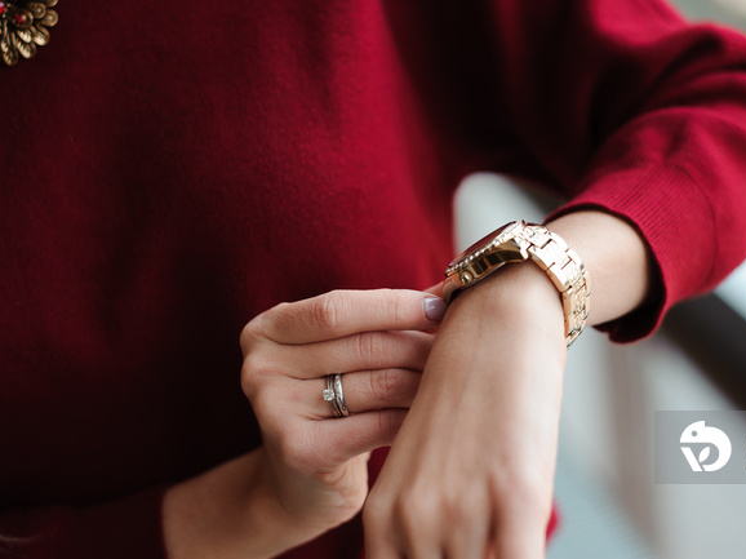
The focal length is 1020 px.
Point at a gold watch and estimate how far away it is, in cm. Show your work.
Location: (522, 251)
Opposite edges: (463, 251), (589, 285)
Apparent size = sqrt((589 - 463)**2 + (285 - 251)**2) = 131 px
Real size ~ 5.6 cm
Depth = focal length * real size / apparent size = 1020 * 5.6 / 131 = 43.6 cm
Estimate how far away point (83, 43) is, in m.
0.491
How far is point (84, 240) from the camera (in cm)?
50.4
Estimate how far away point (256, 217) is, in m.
0.507
